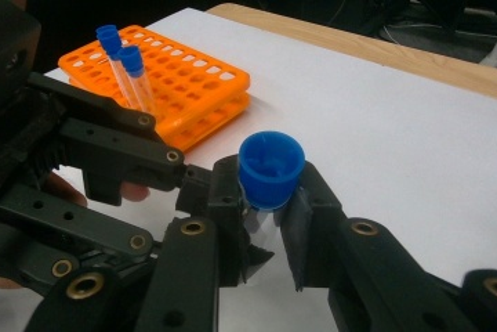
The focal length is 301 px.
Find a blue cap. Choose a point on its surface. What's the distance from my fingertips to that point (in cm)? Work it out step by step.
Where the fingertips would meet: at (255, 189), depth ≈ 11.2 cm
Blue cap: at (271, 169), depth ≈ 9.5 cm
Ahead = object depth − fingertip depth = 9.5 − 11.2 = -1.7 cm
Right of the fingertips ≈ 0.4 cm
Down from the fingertips ≈ -0.7 cm
Distance = √(ahead² + right² + down²) = √((-1.7)² + 0.4² + (-0.7)²) = 1.9 cm
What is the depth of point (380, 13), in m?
1.58
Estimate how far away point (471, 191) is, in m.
0.23
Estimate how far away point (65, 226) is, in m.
0.09
